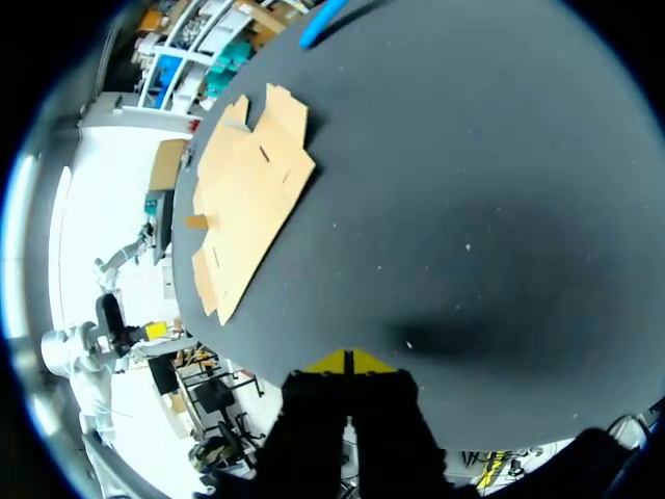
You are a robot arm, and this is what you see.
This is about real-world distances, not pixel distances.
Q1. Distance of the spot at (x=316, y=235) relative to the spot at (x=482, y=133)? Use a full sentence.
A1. As the crow flies, the spot at (x=482, y=133) to the spot at (x=316, y=235) is 5.9 in.

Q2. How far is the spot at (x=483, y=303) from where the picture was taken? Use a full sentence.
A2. Measured from the camera, the spot at (x=483, y=303) is 4.3 in away.

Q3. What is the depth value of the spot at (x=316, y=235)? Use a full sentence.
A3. The camera is separated from the spot at (x=316, y=235) by 7.1 in.

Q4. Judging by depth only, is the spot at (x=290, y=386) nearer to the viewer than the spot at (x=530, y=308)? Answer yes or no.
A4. yes

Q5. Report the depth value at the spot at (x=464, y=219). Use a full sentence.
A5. The scene depth at the spot at (x=464, y=219) is 4.5 in.

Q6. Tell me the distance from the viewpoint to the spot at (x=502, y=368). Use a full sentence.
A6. In camera coordinates, the spot at (x=502, y=368) has a depth of 4.0 in.

